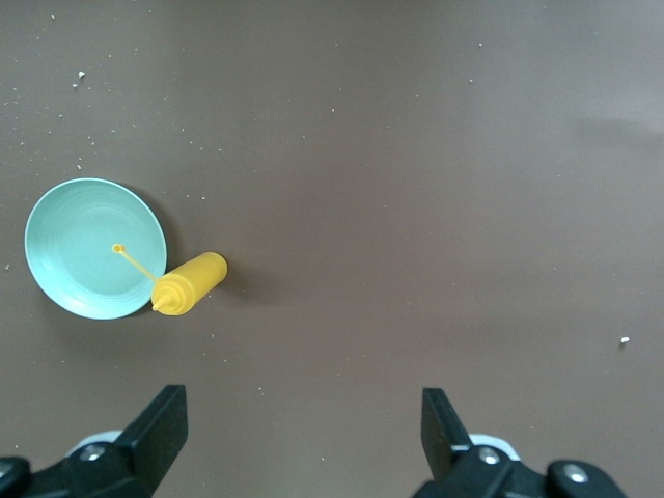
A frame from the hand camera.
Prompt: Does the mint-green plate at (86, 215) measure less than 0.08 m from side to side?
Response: no

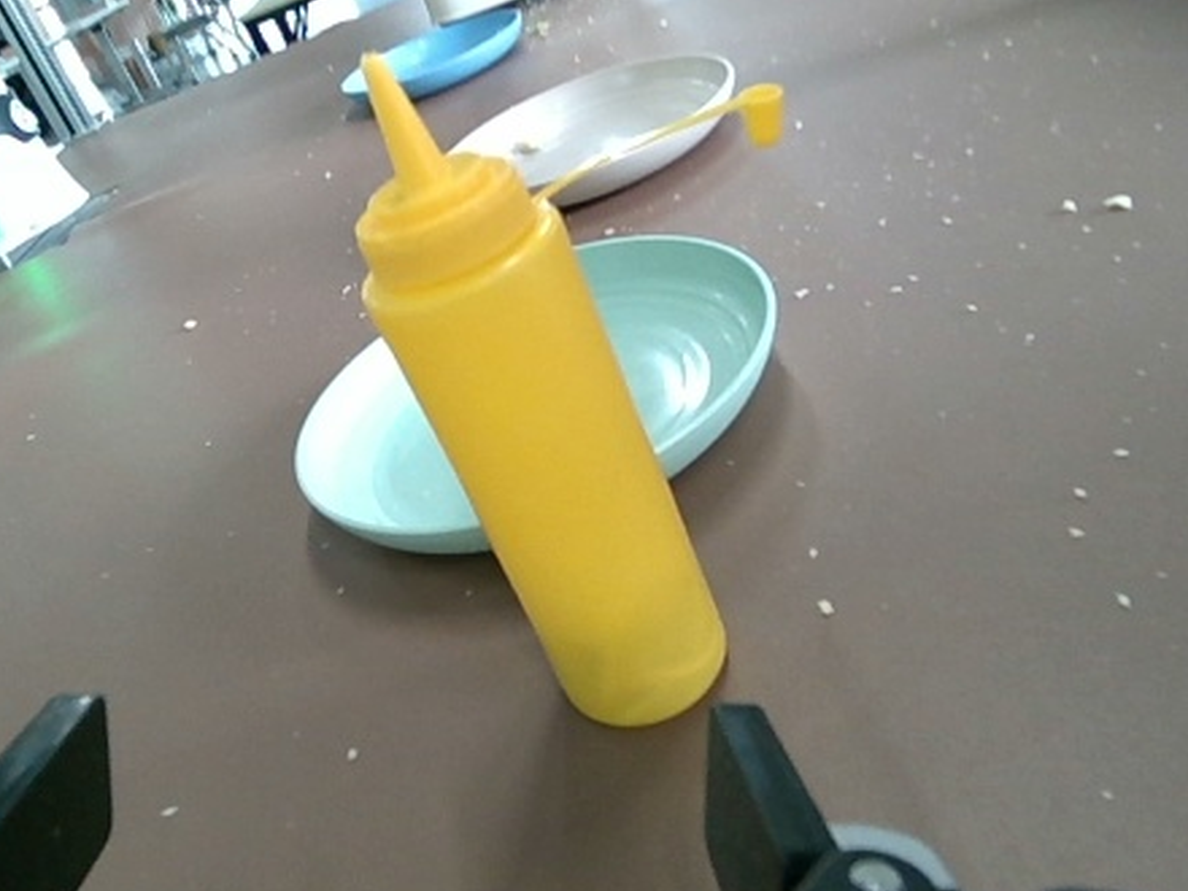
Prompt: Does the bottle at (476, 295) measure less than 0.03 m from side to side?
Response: no

